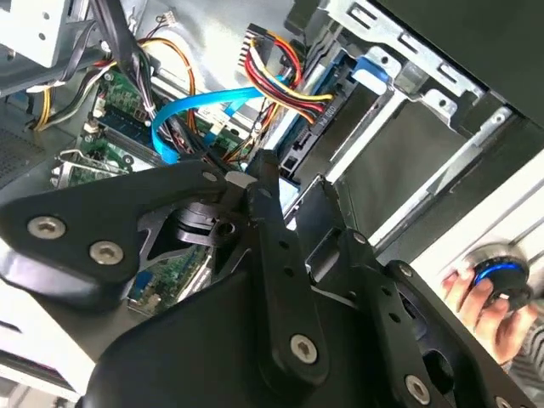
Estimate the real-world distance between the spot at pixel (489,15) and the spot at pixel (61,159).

My estimate is 13.9 inches.

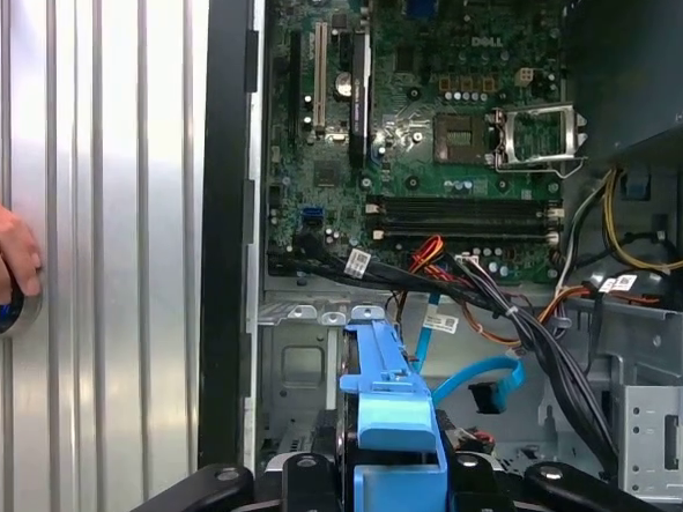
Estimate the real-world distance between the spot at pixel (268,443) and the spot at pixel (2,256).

My estimate is 10.3 inches.

